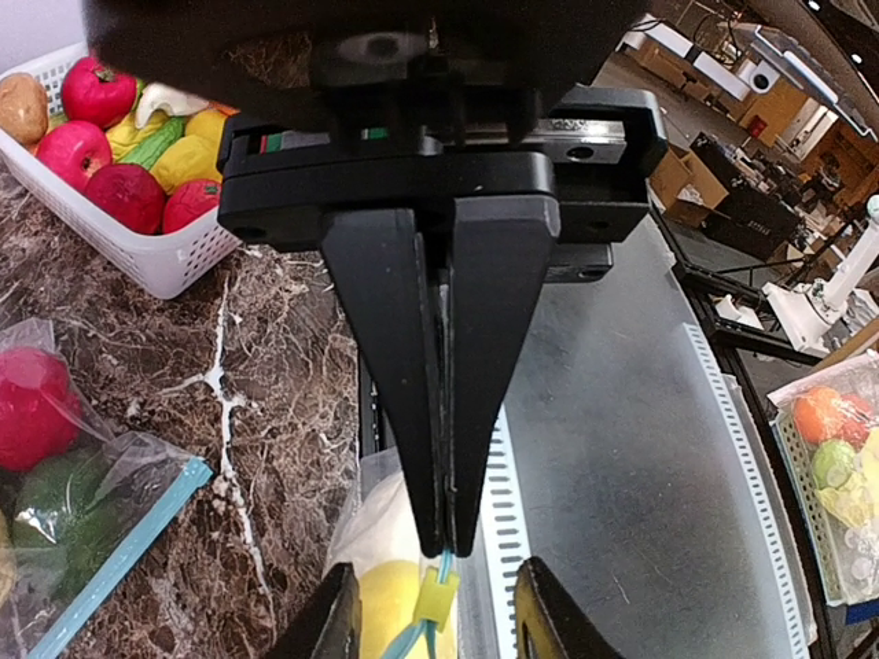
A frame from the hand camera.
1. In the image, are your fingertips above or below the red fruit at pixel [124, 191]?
Below
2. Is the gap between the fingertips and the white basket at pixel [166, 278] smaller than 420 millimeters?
Yes
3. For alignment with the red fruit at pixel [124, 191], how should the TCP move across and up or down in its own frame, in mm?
237 millimeters to the left and 64 millimeters up
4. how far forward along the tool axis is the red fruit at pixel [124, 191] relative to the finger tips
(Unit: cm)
Approximately 25 centimeters
